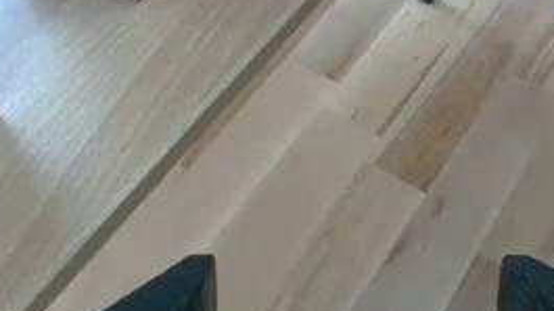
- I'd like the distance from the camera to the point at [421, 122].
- 45.2 centimetres.
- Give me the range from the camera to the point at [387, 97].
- 46.4 centimetres.
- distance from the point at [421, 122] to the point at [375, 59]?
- 6.1 centimetres.
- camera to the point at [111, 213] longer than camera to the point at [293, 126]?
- No.
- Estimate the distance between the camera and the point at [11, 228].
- 24.8 centimetres.
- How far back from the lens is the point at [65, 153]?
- 26.6 centimetres.
